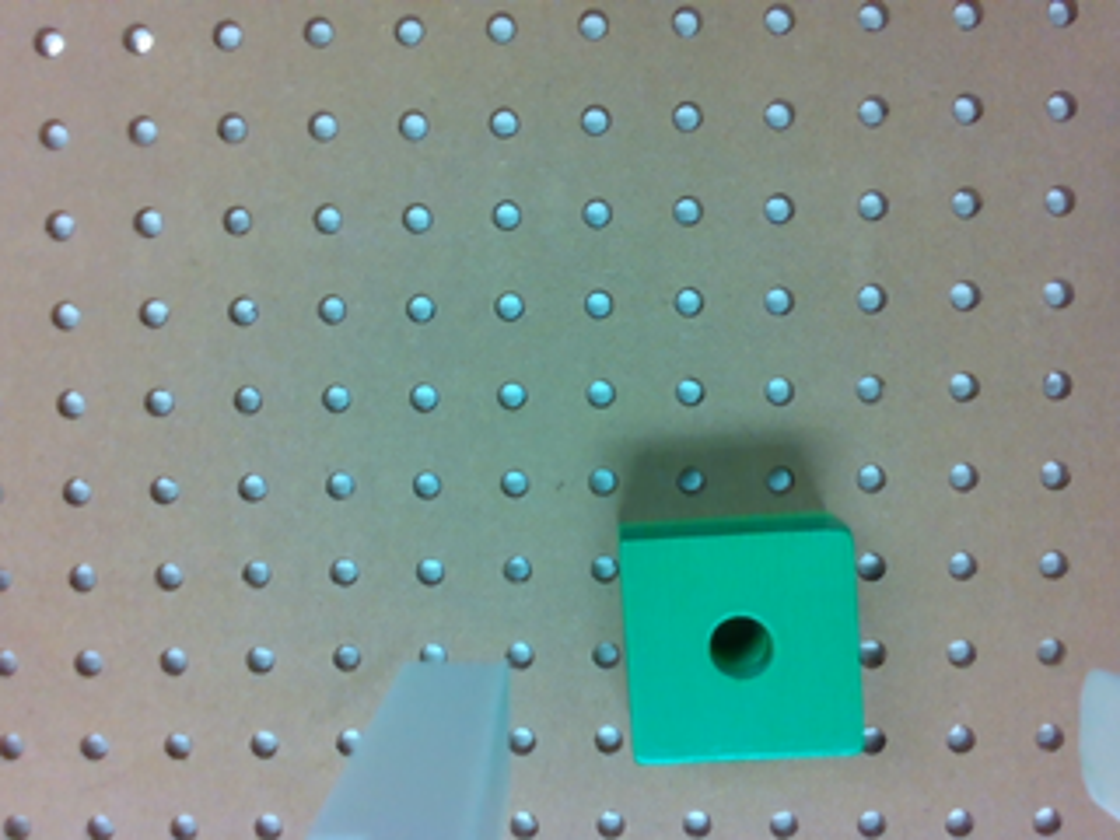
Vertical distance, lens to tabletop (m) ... 0.296
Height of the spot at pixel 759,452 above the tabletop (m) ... 0.000
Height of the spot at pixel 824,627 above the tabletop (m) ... 0.030
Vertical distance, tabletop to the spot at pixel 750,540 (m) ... 0.030
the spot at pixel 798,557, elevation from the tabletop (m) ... 0.030
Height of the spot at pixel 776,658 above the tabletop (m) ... 0.030
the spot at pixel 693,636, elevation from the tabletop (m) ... 0.030
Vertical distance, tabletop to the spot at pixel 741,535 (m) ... 0.029
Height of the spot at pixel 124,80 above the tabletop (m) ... 0.000
